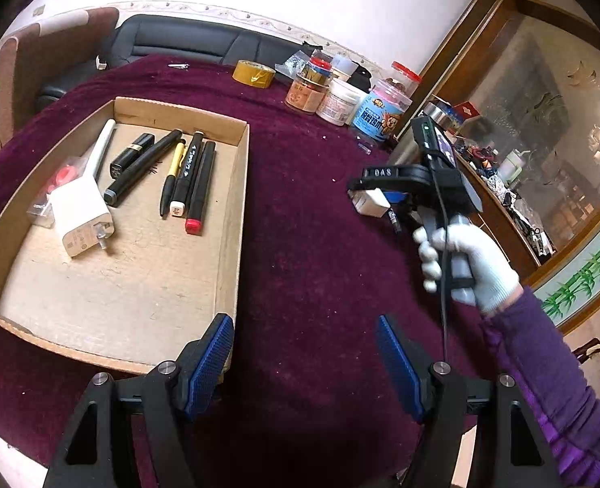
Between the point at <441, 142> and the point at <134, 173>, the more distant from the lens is the point at <441, 142>.
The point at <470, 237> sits 19.8 centimetres from the camera.
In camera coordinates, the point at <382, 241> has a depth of 31.9 centimetres.
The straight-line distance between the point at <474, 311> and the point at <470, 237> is 22.0 centimetres.
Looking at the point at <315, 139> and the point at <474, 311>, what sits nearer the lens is the point at <474, 311>.
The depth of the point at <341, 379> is 17.1 centimetres.
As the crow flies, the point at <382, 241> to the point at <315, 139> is 24.5 centimetres.
